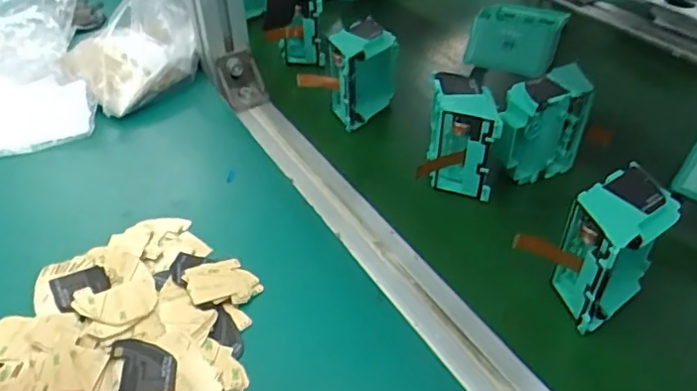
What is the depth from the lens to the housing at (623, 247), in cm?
32.9
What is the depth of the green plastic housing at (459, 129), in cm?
41.8
